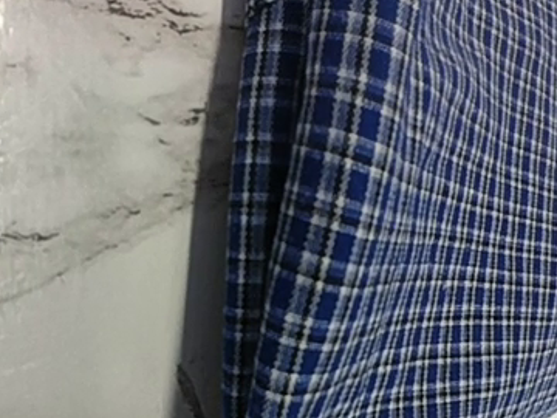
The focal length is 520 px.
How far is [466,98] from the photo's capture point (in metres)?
0.115

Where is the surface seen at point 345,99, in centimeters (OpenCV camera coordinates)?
(1.0, -1.6, 7.6)

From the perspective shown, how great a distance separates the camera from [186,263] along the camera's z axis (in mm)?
90

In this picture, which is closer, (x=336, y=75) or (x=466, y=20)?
(x=336, y=75)

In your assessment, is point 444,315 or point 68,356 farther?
point 444,315

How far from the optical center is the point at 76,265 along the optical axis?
0.253 feet

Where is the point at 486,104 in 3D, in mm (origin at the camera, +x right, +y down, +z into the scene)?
(52, -27, 123)

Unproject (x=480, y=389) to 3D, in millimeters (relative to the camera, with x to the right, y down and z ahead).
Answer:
(55, 47, 127)

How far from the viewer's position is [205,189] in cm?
9.2

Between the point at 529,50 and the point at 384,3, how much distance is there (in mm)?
85

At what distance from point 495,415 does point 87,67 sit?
13.5 cm

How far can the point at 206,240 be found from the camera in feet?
0.304

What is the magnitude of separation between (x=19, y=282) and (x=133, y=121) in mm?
31

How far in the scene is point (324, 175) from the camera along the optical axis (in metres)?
0.077

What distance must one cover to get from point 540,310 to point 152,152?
123 mm

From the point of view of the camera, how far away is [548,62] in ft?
0.472

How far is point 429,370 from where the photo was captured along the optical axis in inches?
4.54

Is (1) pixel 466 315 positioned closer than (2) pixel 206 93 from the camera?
No

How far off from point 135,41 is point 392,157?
0.146 feet

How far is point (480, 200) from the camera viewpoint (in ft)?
0.403

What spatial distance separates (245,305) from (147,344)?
0.062 ft
